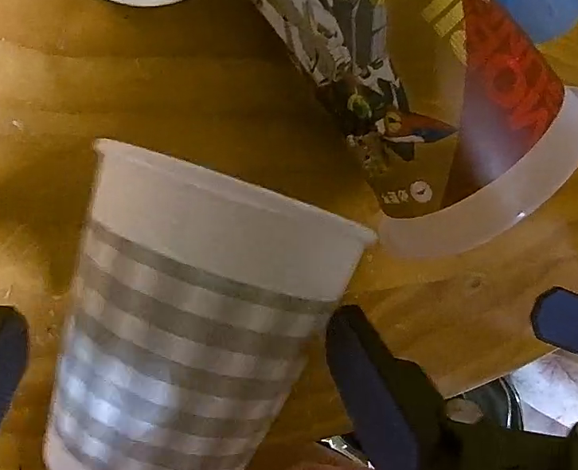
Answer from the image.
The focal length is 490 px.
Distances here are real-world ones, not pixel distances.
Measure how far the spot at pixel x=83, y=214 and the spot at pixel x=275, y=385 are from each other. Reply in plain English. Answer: 7.8 cm or so.
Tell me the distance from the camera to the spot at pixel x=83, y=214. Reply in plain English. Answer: I'd estimate 13.3 cm.
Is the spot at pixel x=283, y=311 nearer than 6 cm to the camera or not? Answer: no
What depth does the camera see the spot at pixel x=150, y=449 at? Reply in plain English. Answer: Roughly 8.5 cm.
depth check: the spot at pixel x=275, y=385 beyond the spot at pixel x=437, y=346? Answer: no
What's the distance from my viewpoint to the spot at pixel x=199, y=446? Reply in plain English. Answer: That's 8.8 cm.
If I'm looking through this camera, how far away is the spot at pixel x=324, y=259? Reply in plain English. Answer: Around 8.8 cm.
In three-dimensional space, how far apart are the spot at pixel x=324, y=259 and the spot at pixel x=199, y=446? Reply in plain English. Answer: Looks like 4.3 cm.
